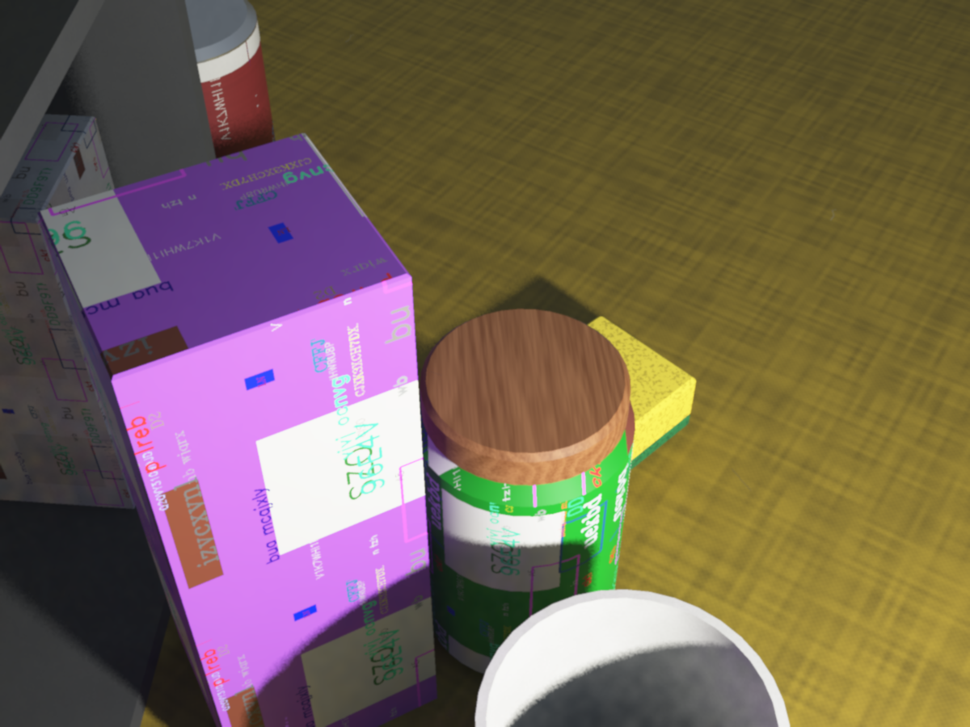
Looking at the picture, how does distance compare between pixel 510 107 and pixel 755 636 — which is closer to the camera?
pixel 755 636

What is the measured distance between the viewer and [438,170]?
0.684m

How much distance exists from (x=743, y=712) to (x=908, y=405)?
24.3 cm

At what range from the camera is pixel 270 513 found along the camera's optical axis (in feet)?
1.112

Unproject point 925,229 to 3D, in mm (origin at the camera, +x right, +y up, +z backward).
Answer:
(232, 71, -647)

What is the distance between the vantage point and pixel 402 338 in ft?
1.046

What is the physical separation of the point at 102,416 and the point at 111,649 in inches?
3.45

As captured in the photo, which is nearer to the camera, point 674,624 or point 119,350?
point 119,350

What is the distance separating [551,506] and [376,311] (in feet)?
0.344

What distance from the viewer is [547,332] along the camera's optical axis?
1.330ft

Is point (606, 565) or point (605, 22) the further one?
point (605, 22)

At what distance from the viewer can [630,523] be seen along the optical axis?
51.2cm

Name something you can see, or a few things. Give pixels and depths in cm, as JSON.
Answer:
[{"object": "box", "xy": [264, 428], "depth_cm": 31.6}]

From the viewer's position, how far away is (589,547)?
16.03 inches

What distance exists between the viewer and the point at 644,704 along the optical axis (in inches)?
15.87

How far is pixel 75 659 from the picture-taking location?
1.495 ft

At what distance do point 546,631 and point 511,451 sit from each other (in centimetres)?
5.4

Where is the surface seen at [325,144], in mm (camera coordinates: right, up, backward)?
(-91, 125, -701)
